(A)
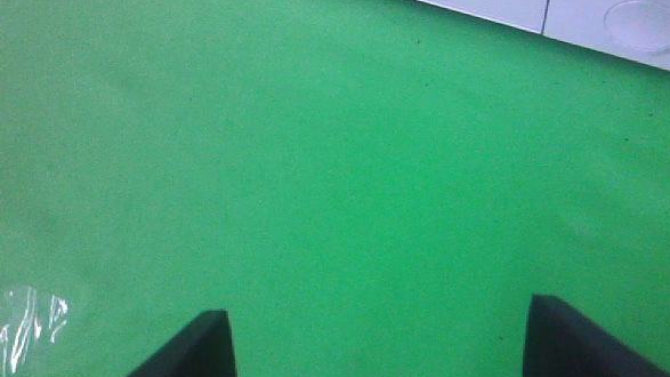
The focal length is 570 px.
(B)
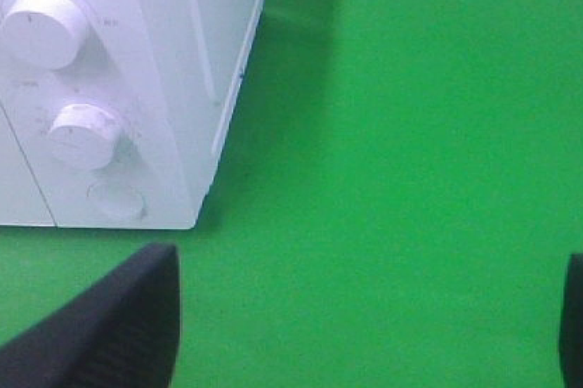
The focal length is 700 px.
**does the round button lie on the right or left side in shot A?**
right

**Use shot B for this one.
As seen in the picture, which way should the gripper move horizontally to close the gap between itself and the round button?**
left

